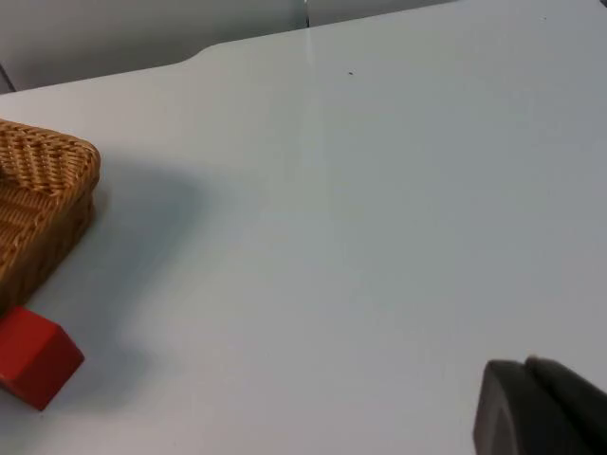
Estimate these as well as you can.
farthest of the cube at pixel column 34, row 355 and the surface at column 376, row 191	the surface at column 376, row 191
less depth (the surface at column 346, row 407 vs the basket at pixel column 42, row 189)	the surface at column 346, row 407
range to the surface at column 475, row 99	60.8 centimetres
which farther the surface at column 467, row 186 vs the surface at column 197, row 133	the surface at column 197, row 133
